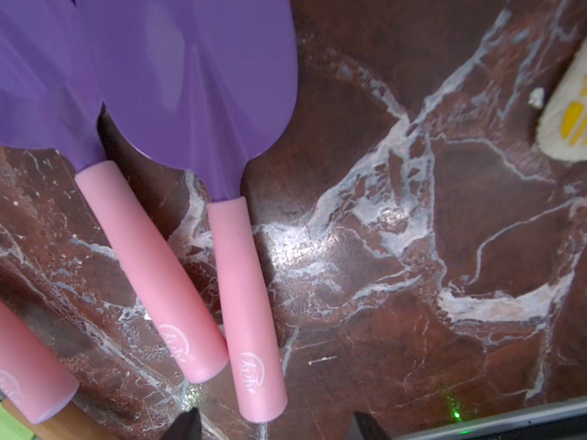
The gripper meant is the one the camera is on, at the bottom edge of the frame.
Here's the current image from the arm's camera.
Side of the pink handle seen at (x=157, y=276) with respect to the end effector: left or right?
left
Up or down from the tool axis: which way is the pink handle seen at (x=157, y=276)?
up
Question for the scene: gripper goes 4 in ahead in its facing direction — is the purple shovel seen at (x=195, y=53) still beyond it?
no
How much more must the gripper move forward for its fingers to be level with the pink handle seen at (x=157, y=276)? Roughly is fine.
roughly 5 cm
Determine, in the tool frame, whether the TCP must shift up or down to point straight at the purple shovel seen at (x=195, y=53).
up
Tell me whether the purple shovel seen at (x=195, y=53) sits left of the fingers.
yes
